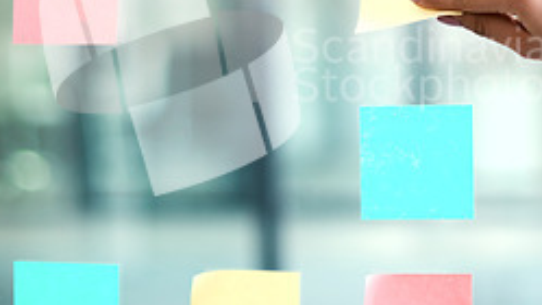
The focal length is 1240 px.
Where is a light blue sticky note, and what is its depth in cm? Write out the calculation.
Location: (416, 162)
Opposite edges: (399, 107), (434, 218)
Size in pixels = sqrt((434 - 399)^2 + (218 - 107)^2) = 116 px
Physical size: about 8.0 cm
Depth = focal length * physical size / size in pixels = 1240 * 8.0 / 116 = 85.5 cm
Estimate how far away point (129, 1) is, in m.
0.917
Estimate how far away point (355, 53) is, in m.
0.900
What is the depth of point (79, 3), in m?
0.904
